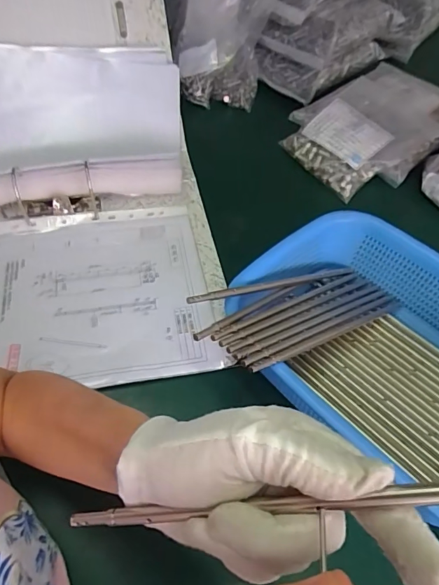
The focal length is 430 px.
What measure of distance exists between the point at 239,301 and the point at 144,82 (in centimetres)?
36.5

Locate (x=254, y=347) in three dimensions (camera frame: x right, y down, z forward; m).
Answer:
(0.028, 0.046, 0.354)

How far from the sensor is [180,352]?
1.406ft

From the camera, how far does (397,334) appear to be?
45.3cm

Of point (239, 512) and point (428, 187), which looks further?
point (428, 187)

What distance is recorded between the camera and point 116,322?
1.457ft

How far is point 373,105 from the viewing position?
614mm

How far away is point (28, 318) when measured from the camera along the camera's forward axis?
0.434 meters

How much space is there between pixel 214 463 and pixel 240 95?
24.52 inches

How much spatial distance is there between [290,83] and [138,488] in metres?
0.654

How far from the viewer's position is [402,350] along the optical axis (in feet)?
1.457

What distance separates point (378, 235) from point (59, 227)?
0.354 meters

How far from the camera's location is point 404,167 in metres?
0.597

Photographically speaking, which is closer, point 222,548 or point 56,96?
point 222,548

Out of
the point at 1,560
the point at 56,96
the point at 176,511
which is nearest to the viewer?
the point at 176,511

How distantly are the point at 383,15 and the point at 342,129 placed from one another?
0.214m

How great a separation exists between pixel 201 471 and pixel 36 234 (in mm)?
410

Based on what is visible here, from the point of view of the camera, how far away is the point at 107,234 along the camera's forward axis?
0.514 meters

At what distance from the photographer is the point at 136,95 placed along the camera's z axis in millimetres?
592

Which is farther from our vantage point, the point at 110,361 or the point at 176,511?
the point at 110,361

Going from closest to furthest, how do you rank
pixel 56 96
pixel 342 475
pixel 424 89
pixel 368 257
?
pixel 342 475, pixel 368 257, pixel 56 96, pixel 424 89

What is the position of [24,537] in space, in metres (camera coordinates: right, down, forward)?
(-0.120, 0.151, 0.247)

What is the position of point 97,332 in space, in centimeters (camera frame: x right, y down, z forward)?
(-12.6, 4.2, 43.4)
